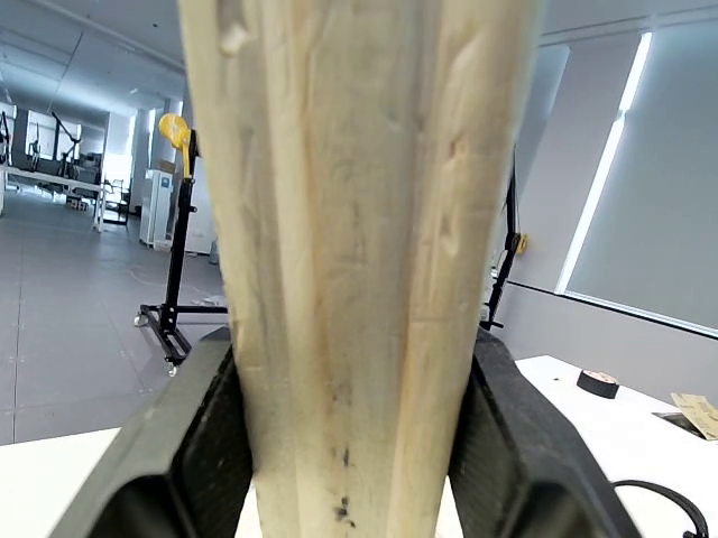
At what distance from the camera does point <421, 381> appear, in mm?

61 mm

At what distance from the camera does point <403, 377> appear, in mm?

61 mm

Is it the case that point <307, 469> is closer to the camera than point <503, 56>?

no

